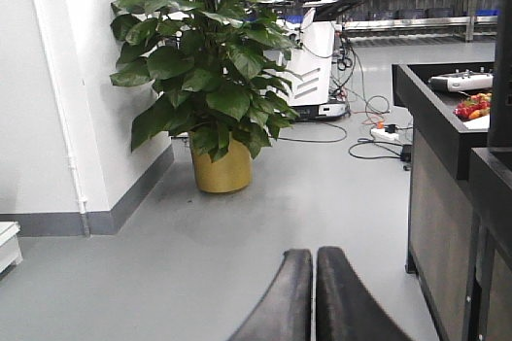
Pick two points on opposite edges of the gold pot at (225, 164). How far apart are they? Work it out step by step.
Real size ~ 28.8 cm
Edge pixels: (193, 164), (251, 164)
Apparent size = 251 - 193 = 58 px
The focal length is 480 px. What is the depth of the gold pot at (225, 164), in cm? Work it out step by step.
Distance = focal length * real size / apparent size = 480 * 28.8 / 58 = 238.3 cm
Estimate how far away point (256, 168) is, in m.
2.804
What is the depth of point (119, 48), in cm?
221.9
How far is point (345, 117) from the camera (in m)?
3.797
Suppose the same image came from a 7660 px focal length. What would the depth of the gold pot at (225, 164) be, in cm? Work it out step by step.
Distance = focal length * real size / apparent size = 7660 * 28.8 / 58 = 3803.6 cm
